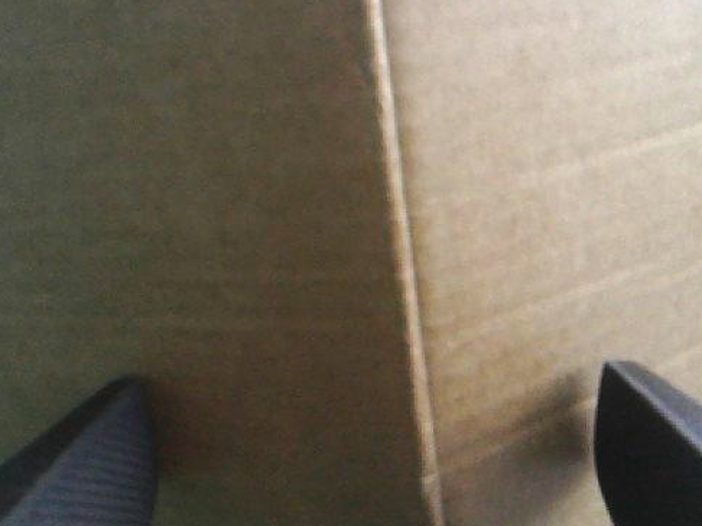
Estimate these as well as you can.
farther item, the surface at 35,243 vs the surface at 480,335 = surface at 35,243
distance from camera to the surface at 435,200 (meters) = 0.095
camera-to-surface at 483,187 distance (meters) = 0.101
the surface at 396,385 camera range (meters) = 0.098
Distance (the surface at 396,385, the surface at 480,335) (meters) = 0.015
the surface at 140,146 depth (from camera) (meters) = 0.109
